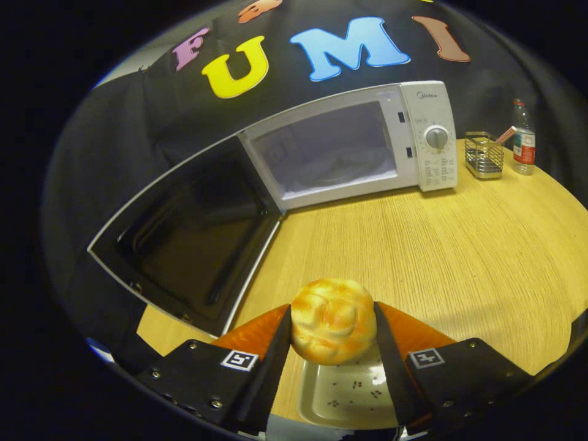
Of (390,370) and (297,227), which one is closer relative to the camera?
(390,370)

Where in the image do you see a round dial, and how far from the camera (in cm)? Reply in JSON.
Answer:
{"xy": [437, 138], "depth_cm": 23.0}

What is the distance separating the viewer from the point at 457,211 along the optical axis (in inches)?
9.80

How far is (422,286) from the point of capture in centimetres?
18.8

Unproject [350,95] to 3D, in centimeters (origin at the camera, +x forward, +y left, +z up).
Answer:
(24.8, -7.5, 22.7)

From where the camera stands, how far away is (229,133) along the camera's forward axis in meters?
0.720

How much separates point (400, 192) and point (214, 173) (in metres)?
0.345

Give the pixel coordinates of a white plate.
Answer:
[348, 398]

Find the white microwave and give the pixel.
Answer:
[359,144]

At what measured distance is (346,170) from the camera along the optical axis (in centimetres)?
43.5

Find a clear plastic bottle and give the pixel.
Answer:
(523,139)

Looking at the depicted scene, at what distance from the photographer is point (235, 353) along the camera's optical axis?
2.68 inches

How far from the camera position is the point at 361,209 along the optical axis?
0.365 meters

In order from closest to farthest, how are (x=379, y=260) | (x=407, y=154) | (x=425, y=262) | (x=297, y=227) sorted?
(x=425, y=262) → (x=379, y=260) → (x=407, y=154) → (x=297, y=227)

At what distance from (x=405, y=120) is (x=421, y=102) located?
0.161 ft

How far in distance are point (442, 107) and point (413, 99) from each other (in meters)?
0.050

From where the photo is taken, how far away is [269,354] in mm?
75

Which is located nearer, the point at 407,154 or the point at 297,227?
the point at 407,154

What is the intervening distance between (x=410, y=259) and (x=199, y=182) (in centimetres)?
32.7

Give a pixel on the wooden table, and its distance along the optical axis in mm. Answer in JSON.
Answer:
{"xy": [457, 257], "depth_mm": 191}

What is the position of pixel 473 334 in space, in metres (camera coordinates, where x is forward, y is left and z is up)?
(0.105, -0.172, -0.133)

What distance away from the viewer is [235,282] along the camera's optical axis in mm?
304

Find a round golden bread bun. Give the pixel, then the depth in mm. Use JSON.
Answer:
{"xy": [332, 319], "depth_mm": 107}
